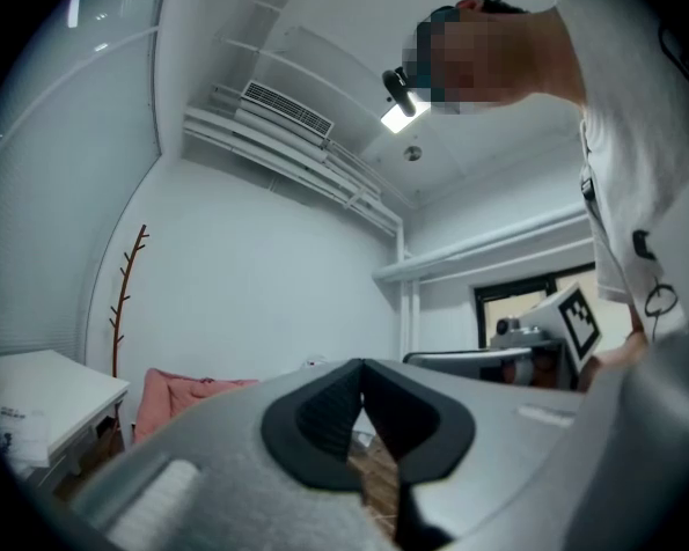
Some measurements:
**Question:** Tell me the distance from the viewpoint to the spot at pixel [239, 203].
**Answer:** 157.6 centimetres

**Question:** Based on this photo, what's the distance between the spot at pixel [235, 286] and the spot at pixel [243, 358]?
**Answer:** 63.9 centimetres

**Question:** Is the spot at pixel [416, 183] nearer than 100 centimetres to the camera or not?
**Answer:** nope

